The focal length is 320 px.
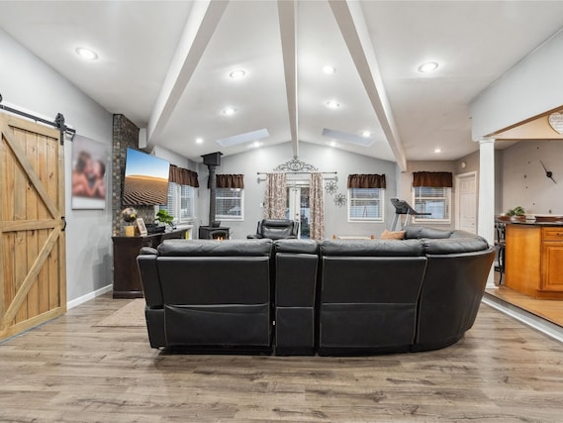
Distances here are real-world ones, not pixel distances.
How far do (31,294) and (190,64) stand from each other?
8.72ft

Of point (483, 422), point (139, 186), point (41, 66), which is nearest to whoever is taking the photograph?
point (483, 422)

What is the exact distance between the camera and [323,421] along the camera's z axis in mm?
1717

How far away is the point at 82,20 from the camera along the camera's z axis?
2603 mm

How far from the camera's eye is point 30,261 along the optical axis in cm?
304

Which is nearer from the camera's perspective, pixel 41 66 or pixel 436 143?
pixel 41 66

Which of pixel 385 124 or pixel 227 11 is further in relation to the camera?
pixel 385 124

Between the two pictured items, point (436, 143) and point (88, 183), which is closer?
point (88, 183)

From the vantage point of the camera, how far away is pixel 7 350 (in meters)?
2.58

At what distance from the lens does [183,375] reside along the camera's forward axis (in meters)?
2.19

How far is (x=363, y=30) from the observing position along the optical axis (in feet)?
9.08

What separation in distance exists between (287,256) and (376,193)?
20.8 ft

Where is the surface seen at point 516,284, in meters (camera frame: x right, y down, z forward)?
(3.10, 0.97, 4.15)

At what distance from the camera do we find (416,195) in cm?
777

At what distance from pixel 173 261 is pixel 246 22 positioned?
7.36 ft

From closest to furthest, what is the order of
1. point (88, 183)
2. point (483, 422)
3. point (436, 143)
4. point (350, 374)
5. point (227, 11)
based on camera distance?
point (483, 422) → point (350, 374) → point (227, 11) → point (88, 183) → point (436, 143)

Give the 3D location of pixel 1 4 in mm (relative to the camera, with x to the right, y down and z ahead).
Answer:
(-2137, -1579, 2425)

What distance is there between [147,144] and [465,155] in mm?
6590

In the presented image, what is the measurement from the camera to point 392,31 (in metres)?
2.87

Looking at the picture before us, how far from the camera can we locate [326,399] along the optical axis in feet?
6.26

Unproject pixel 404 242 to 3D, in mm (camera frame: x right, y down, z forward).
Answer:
(942, 235, 2412)

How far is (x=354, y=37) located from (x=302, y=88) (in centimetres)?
205

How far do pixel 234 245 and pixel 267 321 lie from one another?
2.09 ft
